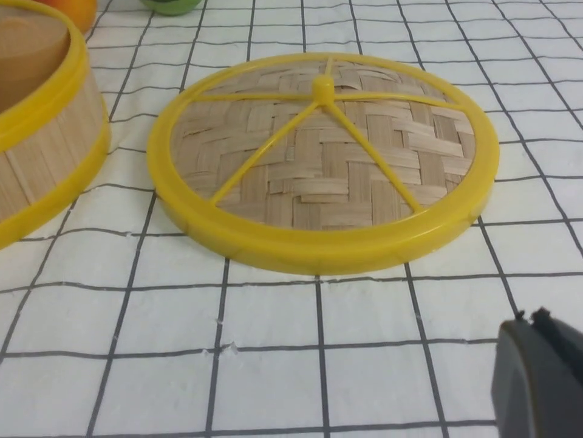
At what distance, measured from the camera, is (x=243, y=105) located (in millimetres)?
368

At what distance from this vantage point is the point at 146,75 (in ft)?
1.52

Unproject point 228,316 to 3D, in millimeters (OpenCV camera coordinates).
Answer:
(-32, 49, 280)

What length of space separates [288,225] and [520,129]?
0.642 feet

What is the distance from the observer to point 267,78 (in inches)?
15.56

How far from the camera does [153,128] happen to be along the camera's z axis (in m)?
0.37

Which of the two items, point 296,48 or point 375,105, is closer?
point 375,105

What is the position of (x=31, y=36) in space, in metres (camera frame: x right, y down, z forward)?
(-0.165, -0.116, 0.356)

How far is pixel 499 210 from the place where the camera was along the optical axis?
0.33 metres

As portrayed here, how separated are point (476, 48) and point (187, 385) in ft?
1.22

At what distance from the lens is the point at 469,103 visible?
1.210 ft

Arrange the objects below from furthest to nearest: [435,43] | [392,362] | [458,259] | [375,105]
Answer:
[435,43], [375,105], [458,259], [392,362]

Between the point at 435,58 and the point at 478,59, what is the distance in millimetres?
35

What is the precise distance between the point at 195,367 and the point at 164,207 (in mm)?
106

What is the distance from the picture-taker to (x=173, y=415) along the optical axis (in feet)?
0.80

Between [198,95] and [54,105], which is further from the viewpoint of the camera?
[198,95]

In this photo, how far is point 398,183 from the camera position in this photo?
1.009ft

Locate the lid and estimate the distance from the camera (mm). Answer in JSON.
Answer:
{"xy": [323, 157], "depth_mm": 322}
